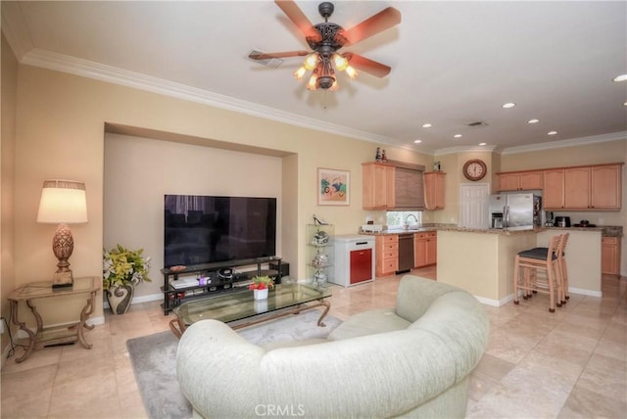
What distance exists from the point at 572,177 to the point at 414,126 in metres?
3.73

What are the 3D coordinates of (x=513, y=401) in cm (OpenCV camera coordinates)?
(136, 131, 194)

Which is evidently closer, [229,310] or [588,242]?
[229,310]

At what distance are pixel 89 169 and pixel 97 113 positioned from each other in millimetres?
620

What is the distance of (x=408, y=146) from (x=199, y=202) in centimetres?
481

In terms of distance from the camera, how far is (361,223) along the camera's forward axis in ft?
18.9

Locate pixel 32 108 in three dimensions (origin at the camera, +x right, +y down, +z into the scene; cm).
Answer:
(-272, -98, 276)

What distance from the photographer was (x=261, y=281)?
297 centimetres

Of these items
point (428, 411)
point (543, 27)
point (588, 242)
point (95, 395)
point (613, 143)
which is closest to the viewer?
point (428, 411)

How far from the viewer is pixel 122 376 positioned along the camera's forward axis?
219cm

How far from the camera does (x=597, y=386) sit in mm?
2107

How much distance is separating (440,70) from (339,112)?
1658 millimetres

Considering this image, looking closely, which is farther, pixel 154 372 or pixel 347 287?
pixel 347 287

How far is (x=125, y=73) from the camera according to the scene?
3141mm

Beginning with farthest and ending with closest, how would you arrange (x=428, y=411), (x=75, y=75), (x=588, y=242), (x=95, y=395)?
1. (x=588, y=242)
2. (x=75, y=75)
3. (x=95, y=395)
4. (x=428, y=411)

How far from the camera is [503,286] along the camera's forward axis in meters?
3.83

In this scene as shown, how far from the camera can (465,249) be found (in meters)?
4.05

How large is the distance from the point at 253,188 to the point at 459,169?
16.7 ft

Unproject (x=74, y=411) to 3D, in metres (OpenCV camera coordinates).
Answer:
(-1.52, 1.29, 1.82)

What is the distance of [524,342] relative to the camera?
2.77 m

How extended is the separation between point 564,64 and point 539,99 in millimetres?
1043

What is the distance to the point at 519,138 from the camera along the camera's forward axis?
19.5ft

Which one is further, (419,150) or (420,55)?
(419,150)
